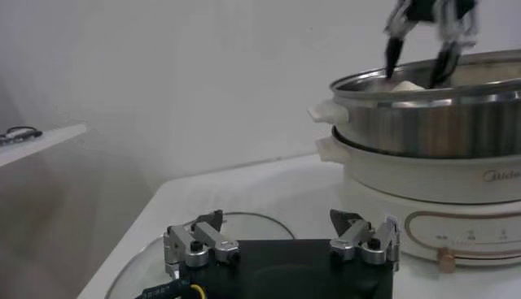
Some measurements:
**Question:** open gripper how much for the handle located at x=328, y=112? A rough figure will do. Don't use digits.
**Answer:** fifty-seven millimetres

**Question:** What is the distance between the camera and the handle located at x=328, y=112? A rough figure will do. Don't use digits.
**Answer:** three hundred fifty-seven millimetres

